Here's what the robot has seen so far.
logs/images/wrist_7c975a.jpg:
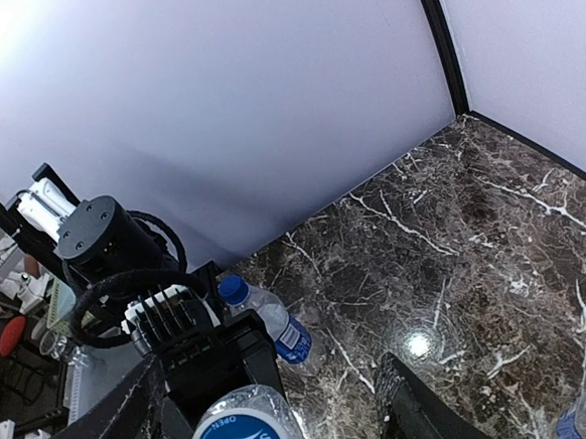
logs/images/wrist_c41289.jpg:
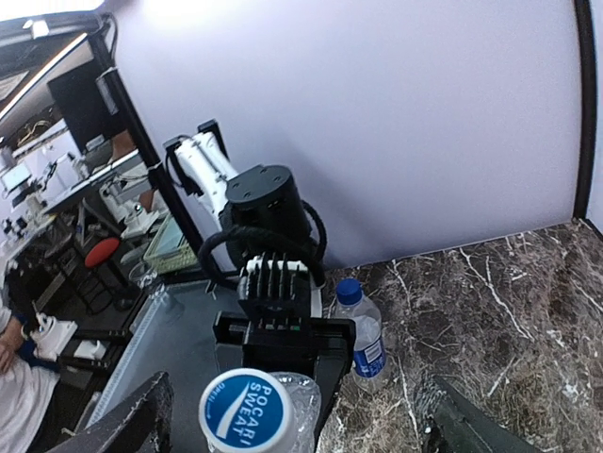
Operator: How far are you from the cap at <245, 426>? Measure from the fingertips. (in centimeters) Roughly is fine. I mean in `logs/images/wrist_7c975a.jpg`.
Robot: 2 cm.
